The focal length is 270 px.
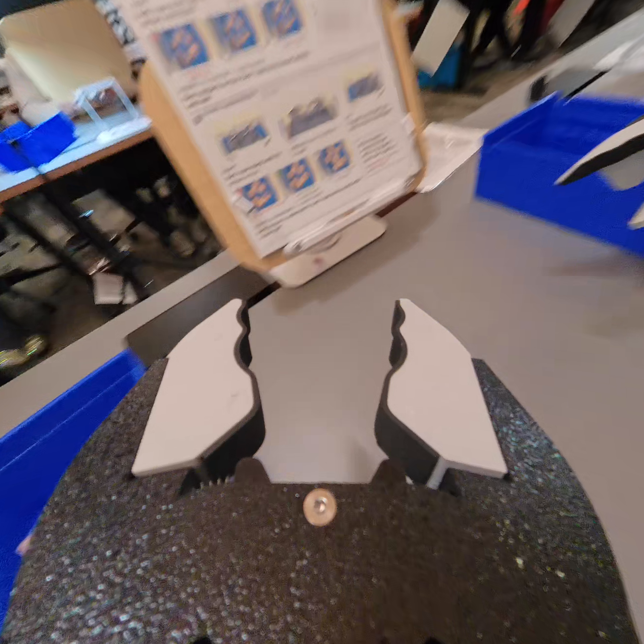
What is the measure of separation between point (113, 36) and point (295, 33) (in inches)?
53.24

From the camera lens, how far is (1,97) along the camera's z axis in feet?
5.757

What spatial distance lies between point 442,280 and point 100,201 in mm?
3317

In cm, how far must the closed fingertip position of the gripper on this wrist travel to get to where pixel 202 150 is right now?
26.7

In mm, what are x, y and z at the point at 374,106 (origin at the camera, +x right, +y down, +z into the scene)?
(70, -289, 361)

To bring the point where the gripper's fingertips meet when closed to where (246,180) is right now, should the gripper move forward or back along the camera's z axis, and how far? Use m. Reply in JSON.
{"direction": "forward", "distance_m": 0.178}

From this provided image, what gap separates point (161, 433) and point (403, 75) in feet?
1.624

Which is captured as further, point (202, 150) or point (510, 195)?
point (510, 195)

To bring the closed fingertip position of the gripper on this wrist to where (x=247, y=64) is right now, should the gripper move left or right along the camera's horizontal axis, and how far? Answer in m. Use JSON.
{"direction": "left", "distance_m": 0.080}

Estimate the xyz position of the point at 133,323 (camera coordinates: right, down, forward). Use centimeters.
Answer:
(-33.2, 0.3, 47.7)

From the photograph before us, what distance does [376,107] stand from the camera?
14.29 inches

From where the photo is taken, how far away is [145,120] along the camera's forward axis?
1212mm

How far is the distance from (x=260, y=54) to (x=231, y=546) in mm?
417

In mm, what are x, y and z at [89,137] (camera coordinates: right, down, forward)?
(-1060, -842, 1233)

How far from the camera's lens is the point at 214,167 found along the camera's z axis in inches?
11.96

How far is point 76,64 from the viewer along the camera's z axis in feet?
3.425

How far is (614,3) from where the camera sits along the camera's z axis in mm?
2882

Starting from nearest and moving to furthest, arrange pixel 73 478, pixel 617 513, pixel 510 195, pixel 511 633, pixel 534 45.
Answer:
pixel 511 633
pixel 73 478
pixel 617 513
pixel 510 195
pixel 534 45

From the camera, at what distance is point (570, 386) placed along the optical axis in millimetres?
290

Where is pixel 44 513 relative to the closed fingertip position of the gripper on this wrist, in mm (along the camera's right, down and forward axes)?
(-53, 47, -91)

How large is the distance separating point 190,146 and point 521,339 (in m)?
0.442

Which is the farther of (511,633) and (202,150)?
(202,150)

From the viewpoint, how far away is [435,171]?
592 millimetres

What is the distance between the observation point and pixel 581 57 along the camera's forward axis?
0.902 meters

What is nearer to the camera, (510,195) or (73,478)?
(73,478)

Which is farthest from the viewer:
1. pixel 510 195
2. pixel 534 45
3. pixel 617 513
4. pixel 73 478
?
pixel 534 45

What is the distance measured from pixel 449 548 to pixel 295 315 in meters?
0.386
